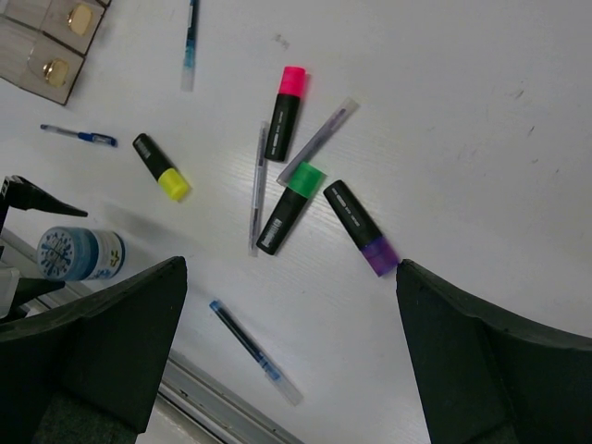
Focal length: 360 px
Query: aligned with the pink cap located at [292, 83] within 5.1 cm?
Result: no
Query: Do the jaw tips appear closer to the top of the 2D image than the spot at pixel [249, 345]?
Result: yes
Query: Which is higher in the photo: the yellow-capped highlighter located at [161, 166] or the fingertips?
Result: the yellow-capped highlighter located at [161, 166]
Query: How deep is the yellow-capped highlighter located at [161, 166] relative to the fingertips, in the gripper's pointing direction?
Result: about 25.3 cm
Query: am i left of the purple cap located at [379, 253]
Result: yes
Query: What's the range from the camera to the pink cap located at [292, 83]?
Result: about 39.7 cm
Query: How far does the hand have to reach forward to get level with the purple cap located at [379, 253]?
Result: about 11.8 cm
